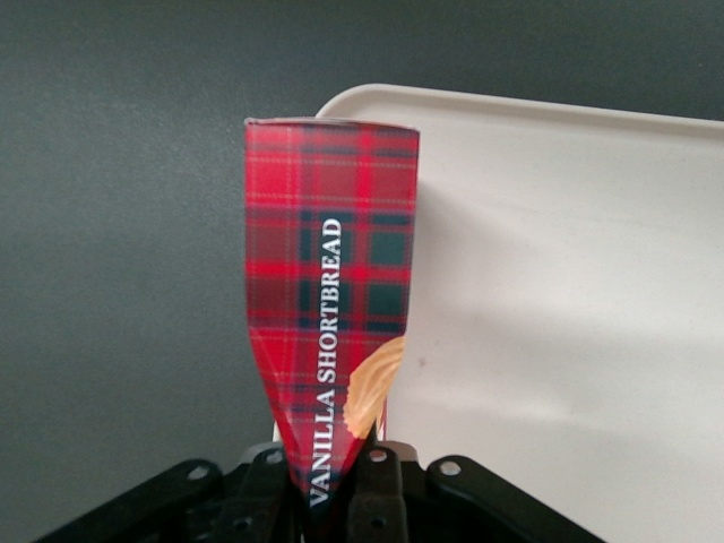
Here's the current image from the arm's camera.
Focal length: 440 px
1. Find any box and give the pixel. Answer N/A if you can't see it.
(333, 272)
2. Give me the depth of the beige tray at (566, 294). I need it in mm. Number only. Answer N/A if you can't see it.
217
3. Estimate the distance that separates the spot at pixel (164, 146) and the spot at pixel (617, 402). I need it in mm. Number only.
259
